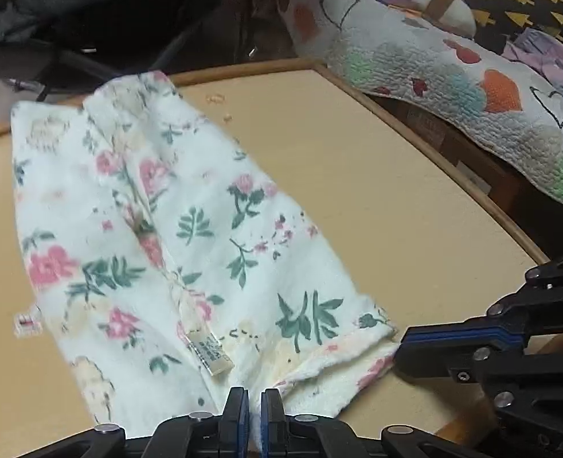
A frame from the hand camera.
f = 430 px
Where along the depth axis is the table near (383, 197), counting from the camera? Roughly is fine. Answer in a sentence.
From the viewpoint of this photo, the table near (383, 197) is 12 inches away.
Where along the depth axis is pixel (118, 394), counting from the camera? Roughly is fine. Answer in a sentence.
From the viewpoint of this photo, pixel (118, 394) is 6 inches away.
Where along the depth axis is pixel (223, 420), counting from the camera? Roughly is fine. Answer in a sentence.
From the viewpoint of this photo, pixel (223, 420) is 4 inches away.
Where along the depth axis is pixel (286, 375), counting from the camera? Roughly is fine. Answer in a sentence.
From the viewpoint of this photo, pixel (286, 375) is 7 inches away.
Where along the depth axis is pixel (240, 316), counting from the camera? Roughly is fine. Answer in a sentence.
From the viewpoint of this photo, pixel (240, 316) is 8 inches away.
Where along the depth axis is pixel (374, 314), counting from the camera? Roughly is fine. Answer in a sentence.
From the viewpoint of this photo, pixel (374, 314) is 8 inches away.
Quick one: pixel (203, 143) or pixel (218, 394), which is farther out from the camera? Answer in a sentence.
Of pixel (218, 394) and pixel (203, 143), the one farther from the camera is pixel (203, 143).
